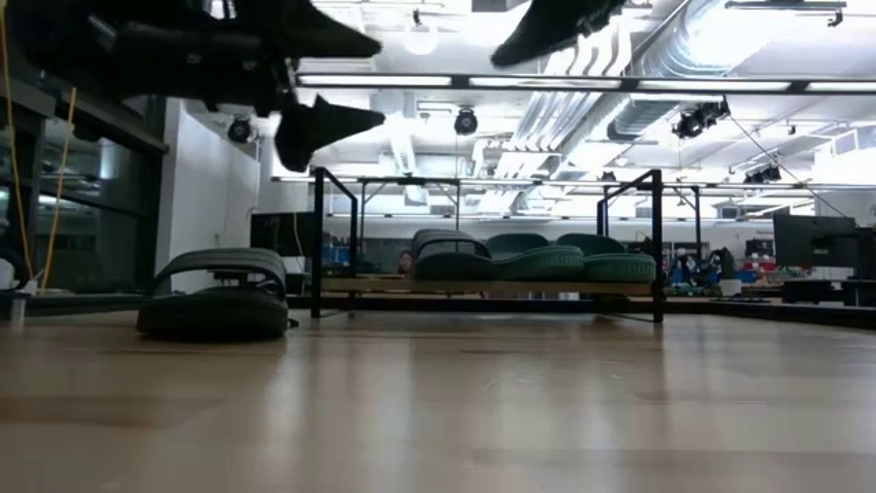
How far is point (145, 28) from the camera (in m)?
0.347
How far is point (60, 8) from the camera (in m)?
0.335
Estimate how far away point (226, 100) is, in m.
0.367
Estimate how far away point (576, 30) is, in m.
0.344
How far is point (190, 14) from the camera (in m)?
0.374
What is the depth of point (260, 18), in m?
0.301
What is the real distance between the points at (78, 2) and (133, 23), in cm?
3.6
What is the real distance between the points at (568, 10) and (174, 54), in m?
0.304
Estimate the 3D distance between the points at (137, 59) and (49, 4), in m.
0.073
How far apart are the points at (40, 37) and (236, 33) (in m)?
0.138
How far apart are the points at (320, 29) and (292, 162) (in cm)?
12.8
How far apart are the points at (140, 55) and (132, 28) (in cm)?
2.4
